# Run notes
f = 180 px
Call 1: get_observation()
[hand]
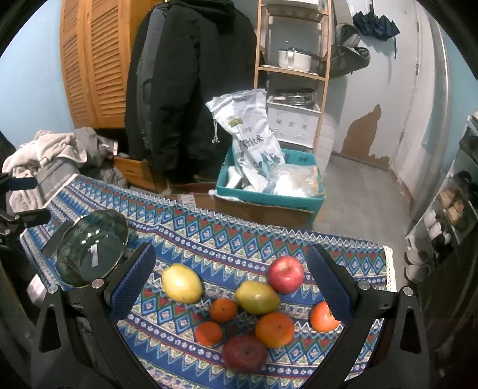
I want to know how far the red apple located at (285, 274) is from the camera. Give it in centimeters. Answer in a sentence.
It's roughly 29.6 cm from the lens.
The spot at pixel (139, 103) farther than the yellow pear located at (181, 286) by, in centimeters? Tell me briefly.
Approximately 31.4 cm.
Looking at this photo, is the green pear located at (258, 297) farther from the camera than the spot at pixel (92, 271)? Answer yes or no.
no
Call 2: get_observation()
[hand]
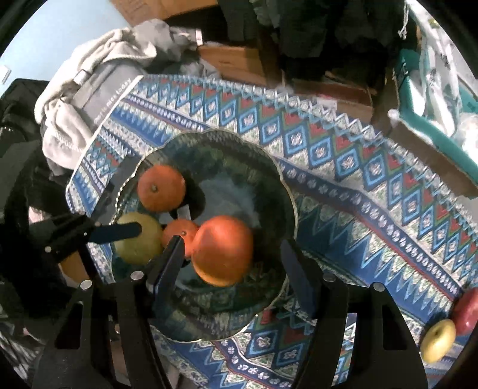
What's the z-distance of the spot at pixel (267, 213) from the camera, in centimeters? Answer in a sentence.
I'd say 20.0 cm.
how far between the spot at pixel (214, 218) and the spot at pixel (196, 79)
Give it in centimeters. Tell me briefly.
About 27.1 cm apart.
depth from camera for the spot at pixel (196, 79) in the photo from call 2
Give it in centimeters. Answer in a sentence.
I'd estimate 29.1 cm.
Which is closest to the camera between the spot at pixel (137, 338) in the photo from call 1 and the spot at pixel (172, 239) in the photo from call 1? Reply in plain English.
The spot at pixel (137, 338) in the photo from call 1, by the look of it.
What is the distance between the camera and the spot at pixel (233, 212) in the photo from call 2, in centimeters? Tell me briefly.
Close to 21.9 cm.
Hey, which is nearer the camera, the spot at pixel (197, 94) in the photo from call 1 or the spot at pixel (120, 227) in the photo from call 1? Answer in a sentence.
The spot at pixel (120, 227) in the photo from call 1 is nearer.
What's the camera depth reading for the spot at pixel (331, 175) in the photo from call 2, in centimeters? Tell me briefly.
Maybe 18.2 cm.
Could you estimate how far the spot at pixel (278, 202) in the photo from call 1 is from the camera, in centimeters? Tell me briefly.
Somewhere near 55.6 cm.
